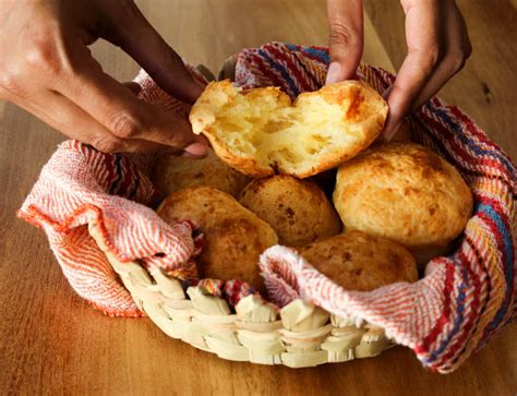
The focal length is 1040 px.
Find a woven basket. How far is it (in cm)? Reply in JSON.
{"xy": [248, 321], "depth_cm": 50.2}
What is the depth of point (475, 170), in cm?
59.9
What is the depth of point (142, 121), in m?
0.530
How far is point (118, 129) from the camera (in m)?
0.527
